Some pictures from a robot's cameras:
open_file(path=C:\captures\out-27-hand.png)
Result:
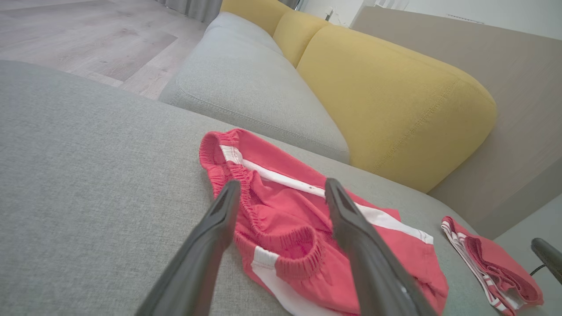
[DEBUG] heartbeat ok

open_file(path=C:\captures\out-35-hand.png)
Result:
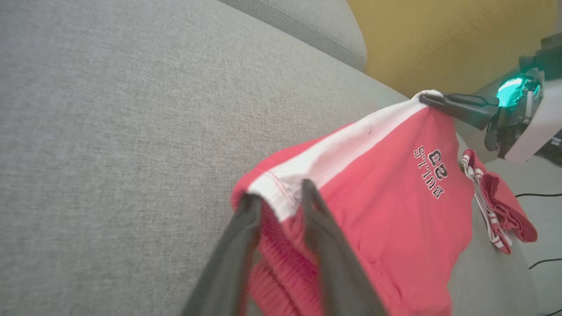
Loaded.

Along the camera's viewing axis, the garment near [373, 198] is 16 cm out.
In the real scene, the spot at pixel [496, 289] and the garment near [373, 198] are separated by 30 cm, point to point.
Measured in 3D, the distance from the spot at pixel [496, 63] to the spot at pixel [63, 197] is 81 cm.
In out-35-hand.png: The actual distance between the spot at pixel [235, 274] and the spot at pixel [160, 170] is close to 8 cm.
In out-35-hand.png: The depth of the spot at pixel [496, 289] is 28 cm.
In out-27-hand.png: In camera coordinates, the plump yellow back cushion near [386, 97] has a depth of 68 cm.
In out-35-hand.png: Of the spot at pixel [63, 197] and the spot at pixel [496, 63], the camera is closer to the spot at pixel [63, 197].
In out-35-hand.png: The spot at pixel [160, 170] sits 11 cm from the camera.
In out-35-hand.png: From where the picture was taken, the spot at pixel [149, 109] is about 13 cm away.
